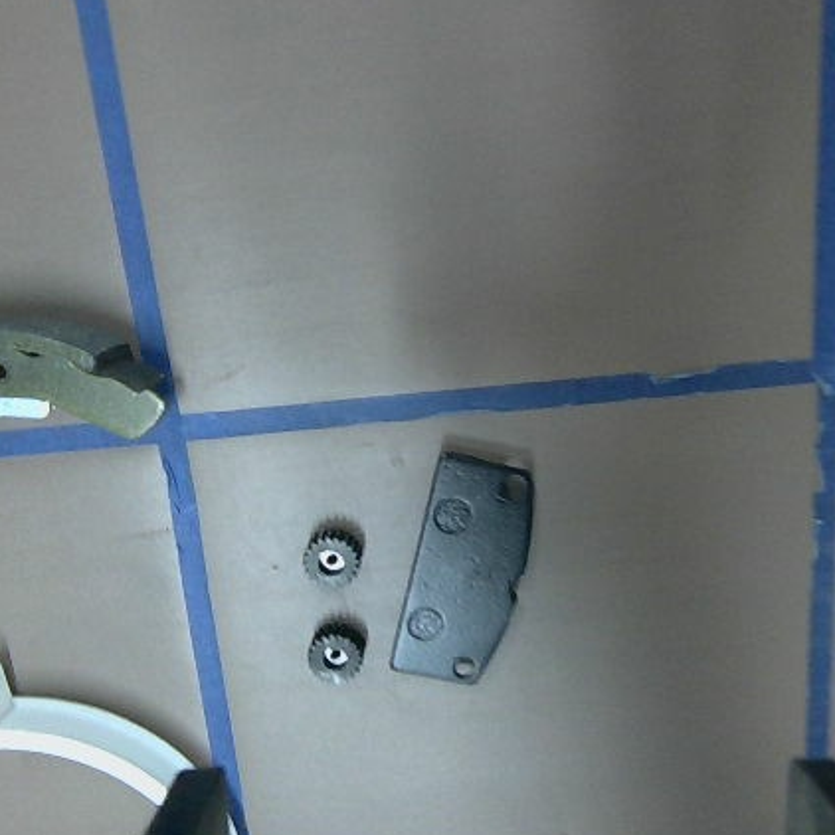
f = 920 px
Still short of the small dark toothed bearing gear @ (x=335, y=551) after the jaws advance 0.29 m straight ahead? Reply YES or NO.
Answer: NO
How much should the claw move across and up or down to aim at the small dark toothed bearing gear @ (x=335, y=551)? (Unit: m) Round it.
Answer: left 0.05 / up 0.00
